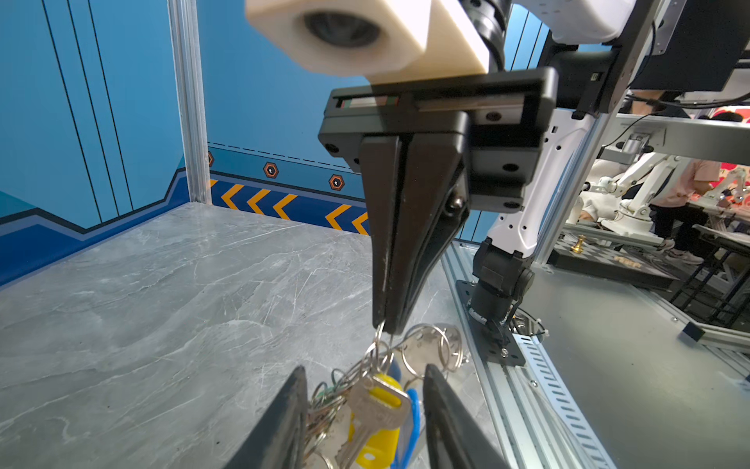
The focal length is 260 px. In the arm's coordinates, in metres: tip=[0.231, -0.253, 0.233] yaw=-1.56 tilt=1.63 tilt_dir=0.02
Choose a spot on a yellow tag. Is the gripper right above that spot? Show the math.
Yellow tag: at (381, 448)
Going straight down, the gripper lands at: (363, 381)
Offset right in the image ~ 0.015 m
Offset up in the image ~ 0.007 m (as if seen from straight overhead; perspective puts the point's pixel below the landing spot)
Image right, in the arm's axes = (cos(yaw), sin(yaw)) = (cos(-1.56), sin(-1.56)) = (0.011, -1.000)
Image up, in the arm's axes = (-sin(yaw), cos(yaw)) = (1.000, 0.011)
Move = offset right * image right + offset up * image up = 0.015 * (0.011, -1.000) + 0.007 * (1.000, 0.011) = (0.007, -0.015) m
Target = tip + move = (0.231, -0.253) + (0.007, -0.015) = (0.238, -0.268) m
Distance to move = sqrt(0.007**2 + (-0.015)**2) = 0.017 m
Lined up (within 0.02 m)? 0.017 < 0.02, so yes
